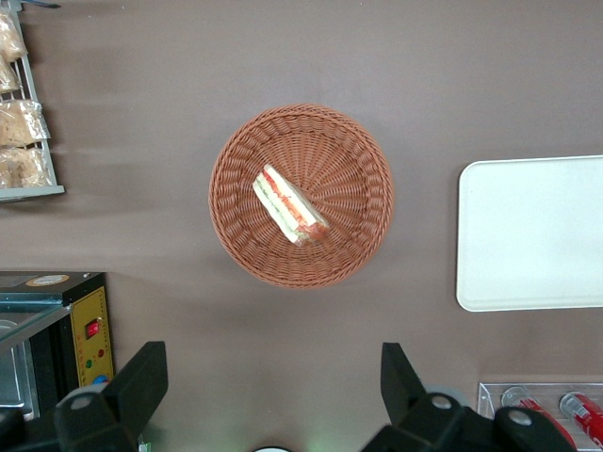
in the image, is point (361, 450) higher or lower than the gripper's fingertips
lower
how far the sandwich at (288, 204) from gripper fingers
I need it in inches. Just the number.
15.1
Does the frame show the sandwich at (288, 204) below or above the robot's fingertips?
above
